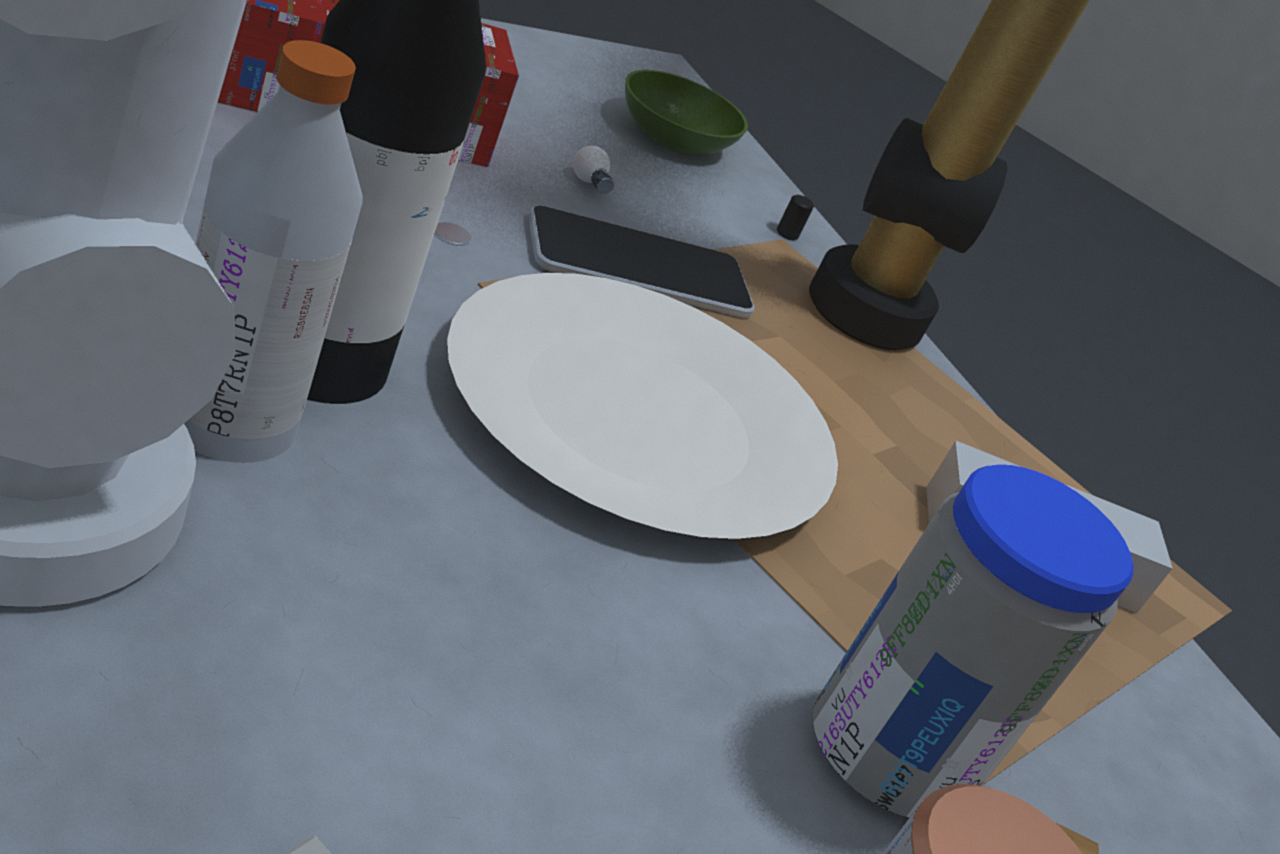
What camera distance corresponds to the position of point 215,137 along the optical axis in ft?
2.917

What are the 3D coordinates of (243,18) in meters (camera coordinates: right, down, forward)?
(-0.255, -0.263, 0.893)

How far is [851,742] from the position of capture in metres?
0.622

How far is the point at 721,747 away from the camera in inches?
24.70

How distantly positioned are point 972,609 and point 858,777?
0.356ft

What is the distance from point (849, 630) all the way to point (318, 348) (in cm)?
30.6

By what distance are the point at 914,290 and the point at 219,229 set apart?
543mm

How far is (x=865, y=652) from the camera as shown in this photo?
0.617m

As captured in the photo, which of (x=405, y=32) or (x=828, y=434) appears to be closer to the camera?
(x=405, y=32)

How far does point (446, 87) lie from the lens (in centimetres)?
62.4

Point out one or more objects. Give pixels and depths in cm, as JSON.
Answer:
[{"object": "coin", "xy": [452, 234], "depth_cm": 89.7}, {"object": "bulb", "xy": [594, 168], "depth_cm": 101.2}]

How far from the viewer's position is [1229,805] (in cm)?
72.8

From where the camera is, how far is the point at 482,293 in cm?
82.1

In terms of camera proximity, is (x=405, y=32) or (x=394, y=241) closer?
(x=405, y=32)

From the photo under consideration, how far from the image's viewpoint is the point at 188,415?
539 millimetres

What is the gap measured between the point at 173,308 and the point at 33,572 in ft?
0.405

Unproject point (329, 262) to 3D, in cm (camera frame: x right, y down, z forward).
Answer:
(-13.6, -7.2, 61.0)

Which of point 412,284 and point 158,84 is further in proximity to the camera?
point 412,284
